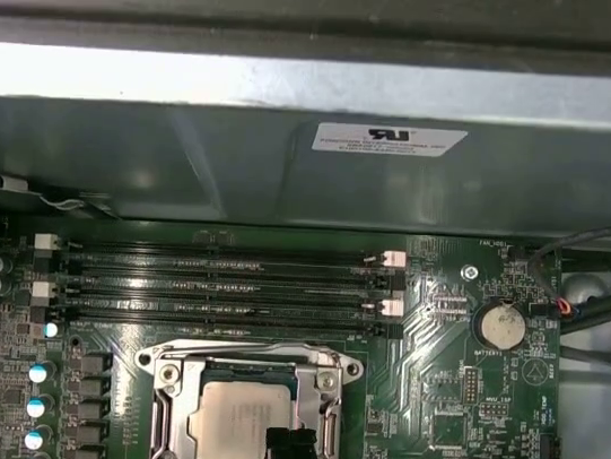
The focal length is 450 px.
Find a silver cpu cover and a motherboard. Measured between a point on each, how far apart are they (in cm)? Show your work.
Silver cpu cover: at (220, 390), depth ≈ 19.4 cm
Motherboard: at (59, 336), depth ≈ 20.1 cm
Gap across the image ≈ 7.7 cm
Depth gap = 20.1 − 19.4 = 0.7 cm
Total distance = √(gap across the image² + depth gap²) = √(7.7² + 0.7²) = 7.7 cm
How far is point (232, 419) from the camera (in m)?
0.193
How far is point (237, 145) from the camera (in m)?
0.105
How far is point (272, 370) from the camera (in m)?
0.198
